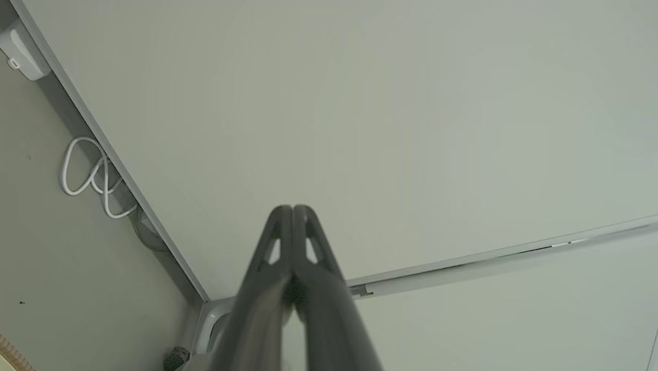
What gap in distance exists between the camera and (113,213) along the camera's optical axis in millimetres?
778

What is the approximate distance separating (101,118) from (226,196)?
11.59 inches

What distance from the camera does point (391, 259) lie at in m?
0.906

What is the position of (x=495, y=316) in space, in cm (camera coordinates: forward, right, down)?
(101.5, 45.8, 36.1)

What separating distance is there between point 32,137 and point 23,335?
349mm

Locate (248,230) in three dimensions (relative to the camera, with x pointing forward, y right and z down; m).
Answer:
(0.843, -0.189, 0.108)

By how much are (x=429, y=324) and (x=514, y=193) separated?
441 mm

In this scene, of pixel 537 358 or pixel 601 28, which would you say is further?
pixel 537 358

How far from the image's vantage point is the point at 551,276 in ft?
3.089

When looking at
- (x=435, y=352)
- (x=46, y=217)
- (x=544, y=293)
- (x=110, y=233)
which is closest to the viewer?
(x=46, y=217)

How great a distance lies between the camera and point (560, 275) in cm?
94.2

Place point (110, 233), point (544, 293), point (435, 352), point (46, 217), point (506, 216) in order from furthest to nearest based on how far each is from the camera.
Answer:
1. point (435, 352)
2. point (544, 293)
3. point (506, 216)
4. point (110, 233)
5. point (46, 217)

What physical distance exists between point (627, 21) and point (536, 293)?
65.6cm

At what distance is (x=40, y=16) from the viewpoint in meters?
0.583

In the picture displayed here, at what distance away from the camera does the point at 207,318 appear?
93.8 centimetres

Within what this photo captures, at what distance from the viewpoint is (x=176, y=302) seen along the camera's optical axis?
937 mm

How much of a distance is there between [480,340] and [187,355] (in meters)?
0.813

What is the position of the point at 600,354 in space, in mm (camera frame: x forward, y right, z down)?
(1102, 814, 506)

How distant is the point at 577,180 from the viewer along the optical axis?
0.810 m

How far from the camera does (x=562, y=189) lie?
82.1 centimetres

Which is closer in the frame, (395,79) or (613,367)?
(395,79)

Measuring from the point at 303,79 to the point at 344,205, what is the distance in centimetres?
29.5

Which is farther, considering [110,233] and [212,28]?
[110,233]
